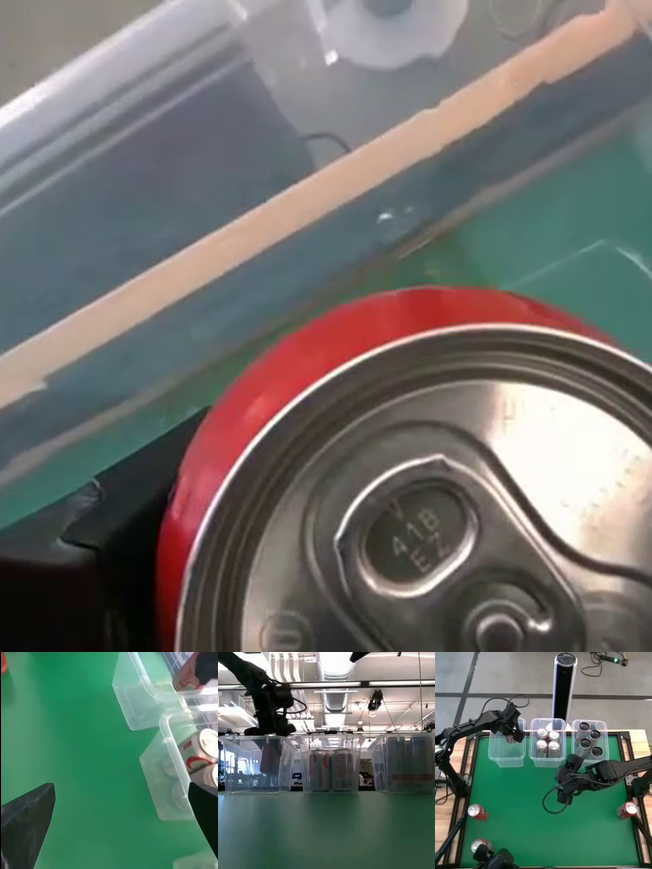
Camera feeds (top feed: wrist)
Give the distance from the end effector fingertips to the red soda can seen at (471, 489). About 0.044m
